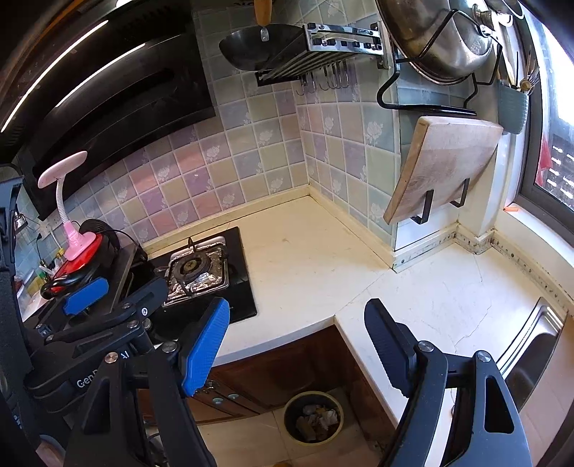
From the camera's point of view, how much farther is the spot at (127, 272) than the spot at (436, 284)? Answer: Around 14 centimeters
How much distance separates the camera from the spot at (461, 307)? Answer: Around 46 centimeters
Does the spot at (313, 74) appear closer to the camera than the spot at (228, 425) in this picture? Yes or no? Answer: Yes
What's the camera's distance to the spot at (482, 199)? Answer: Around 51 centimeters
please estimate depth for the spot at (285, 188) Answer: Around 100 centimeters
